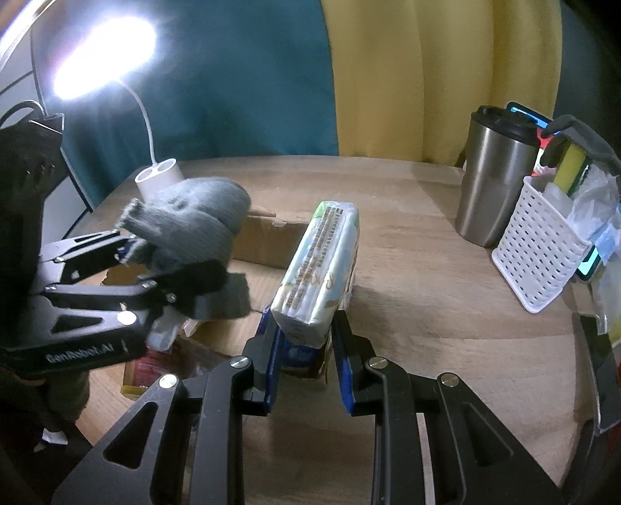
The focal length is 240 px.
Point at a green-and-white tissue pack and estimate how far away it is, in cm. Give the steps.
Pixel: (322, 272)
Edges: (292, 259), (349, 286)
Size in pixels = √((349 - 292)² + (286 - 259)²) = 63 px
True size ≈ 2.7 cm
Distance = focal length × true size / size in pixels = 240 × 2.7 / 63 = 10.3 cm
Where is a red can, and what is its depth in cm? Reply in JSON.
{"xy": [144, 369], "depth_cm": 14.4}
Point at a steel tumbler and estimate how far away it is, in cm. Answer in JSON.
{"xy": [493, 179], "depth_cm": 18.7}
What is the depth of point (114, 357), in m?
0.067
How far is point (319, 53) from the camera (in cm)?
28.4
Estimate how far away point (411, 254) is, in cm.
26.0
